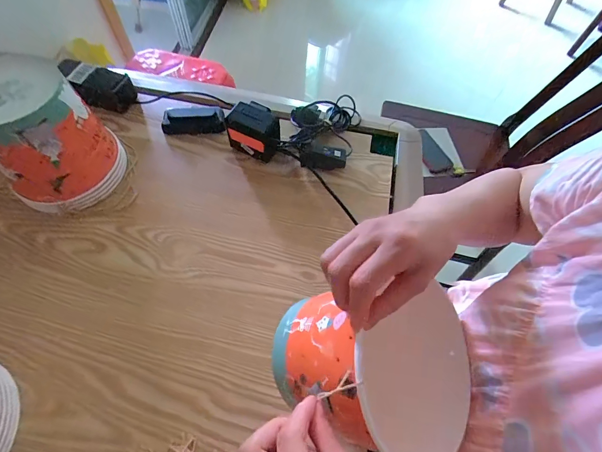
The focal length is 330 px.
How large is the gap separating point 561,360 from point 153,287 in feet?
1.456

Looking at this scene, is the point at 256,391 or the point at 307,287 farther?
the point at 307,287

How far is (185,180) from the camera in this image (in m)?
0.545

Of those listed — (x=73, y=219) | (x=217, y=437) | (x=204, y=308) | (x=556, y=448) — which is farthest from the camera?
(x=73, y=219)

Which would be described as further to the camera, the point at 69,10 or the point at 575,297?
the point at 69,10

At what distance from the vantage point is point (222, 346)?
1.383 ft

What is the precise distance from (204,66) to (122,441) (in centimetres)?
92.6

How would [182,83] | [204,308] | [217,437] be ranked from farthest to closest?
[182,83] → [204,308] → [217,437]

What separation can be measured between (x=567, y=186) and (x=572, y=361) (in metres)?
0.141

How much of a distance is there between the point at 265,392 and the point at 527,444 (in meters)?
0.261

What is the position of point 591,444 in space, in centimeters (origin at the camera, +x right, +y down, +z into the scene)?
(18.6, 14.0, 21.4)

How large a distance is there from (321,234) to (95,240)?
1.076ft

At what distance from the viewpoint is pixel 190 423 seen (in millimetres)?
378

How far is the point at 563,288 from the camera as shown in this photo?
10.34 inches

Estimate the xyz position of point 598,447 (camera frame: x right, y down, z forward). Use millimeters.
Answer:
(187, 139, 209)

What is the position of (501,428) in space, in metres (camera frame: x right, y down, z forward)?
(0.163, 0.165, 0.272)

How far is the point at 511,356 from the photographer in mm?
281

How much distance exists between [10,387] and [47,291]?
4.60 inches

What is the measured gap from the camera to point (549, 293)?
27.2 cm

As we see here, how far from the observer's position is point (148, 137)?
586 millimetres

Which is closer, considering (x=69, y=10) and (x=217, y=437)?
(x=217, y=437)

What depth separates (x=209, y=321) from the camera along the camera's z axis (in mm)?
436

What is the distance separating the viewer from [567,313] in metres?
0.250
